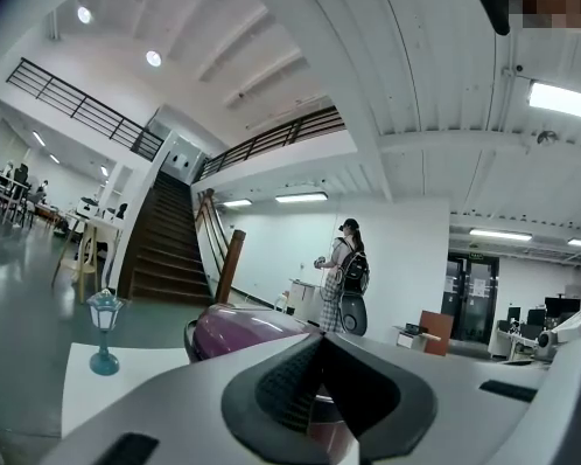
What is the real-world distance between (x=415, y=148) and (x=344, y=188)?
1697 millimetres

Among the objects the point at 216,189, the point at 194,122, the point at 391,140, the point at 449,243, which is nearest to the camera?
the point at 391,140

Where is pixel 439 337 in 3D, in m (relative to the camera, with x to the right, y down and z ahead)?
(1.898, 1.365, 1.569)

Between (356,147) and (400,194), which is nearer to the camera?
(356,147)

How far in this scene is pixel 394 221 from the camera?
2603 millimetres

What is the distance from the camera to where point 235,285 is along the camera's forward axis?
455.4 centimetres

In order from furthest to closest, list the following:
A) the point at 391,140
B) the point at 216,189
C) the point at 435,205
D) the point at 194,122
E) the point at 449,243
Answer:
the point at 194,122 → the point at 216,189 → the point at 449,243 → the point at 435,205 → the point at 391,140

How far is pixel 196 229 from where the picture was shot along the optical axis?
13.469 feet

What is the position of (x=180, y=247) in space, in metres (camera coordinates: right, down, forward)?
(-2.125, 0.253, 3.197)

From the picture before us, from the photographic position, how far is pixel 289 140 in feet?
10.369

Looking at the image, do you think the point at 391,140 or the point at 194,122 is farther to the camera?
the point at 194,122

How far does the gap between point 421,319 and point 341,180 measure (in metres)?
2.569

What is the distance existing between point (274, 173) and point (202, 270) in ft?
7.126

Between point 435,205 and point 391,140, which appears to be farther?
point 435,205

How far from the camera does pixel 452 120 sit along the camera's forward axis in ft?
3.869

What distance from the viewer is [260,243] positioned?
4.441 meters

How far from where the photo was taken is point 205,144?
22.411 feet

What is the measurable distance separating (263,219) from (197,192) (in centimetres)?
226.1

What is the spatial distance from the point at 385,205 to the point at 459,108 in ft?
6.297

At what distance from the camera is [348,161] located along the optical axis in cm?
211.5

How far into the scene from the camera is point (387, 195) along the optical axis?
2545 mm

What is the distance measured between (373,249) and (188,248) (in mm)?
3456

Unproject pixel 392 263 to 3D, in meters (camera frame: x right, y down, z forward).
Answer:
(1.574, 0.474, 2.416)
